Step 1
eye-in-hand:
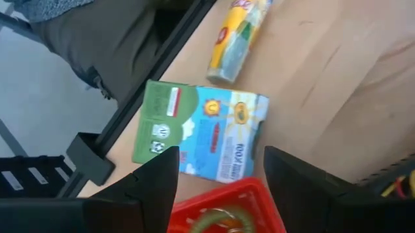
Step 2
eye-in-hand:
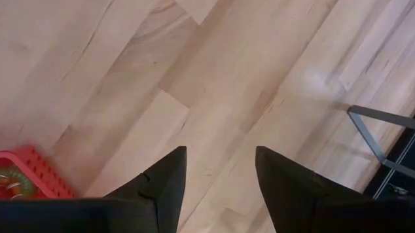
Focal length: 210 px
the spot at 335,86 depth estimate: 35.0 centimetres
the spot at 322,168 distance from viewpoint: 39.3 centimetres
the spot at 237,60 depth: 25.9 centimetres
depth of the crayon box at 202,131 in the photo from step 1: 17.4 centimetres
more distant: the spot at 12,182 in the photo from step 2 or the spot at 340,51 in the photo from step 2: the spot at 340,51 in the photo from step 2
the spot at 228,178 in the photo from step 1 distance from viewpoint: 16.2 centimetres
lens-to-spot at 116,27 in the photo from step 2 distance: 19.5 centimetres
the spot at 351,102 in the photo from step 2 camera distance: 38.2 centimetres
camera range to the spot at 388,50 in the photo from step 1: 17.1 centimetres
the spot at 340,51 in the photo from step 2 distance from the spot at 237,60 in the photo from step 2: 19.4 centimetres
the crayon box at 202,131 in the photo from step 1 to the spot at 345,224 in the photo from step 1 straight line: 12.8 centimetres
